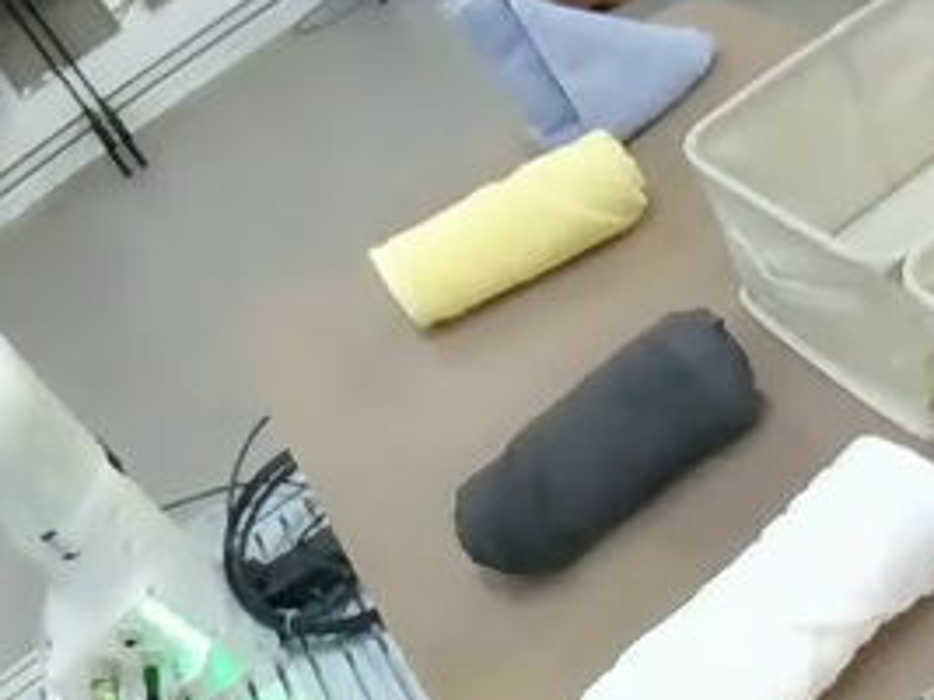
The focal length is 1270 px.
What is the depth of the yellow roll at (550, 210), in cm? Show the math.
Real span ~ 20.9 cm
Endpoints: (394, 289), (635, 168)
Apparent span = sqrt((635 - 394)**2 + (289 - 168)**2) = 270 px
Distance = focal length * real span / apparent span = 1270 * 20.9 / 270 = 98.3 cm
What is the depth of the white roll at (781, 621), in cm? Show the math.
Real span ~ 7.8 cm
Endpoints: (728, 568), (837, 677)
Apparent span = sqrt((837 - 728)**2 + (677 - 568)**2) = 154 px
Distance = focal length * real span / apparent span = 1270 * 7.8 / 154 = 64.3 cm
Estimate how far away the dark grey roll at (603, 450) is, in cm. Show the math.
Real span ~ 20.7 cm
Endpoints: (470, 551), (740, 347)
Apparent span = sqrt((740 - 470)**2 + (551 - 347)**2) = 338 px
Distance = focal length * real span / apparent span = 1270 * 20.7 / 338 = 77.8 cm
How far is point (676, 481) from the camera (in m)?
0.797
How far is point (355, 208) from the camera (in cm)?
308.4
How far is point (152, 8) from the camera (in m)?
4.008
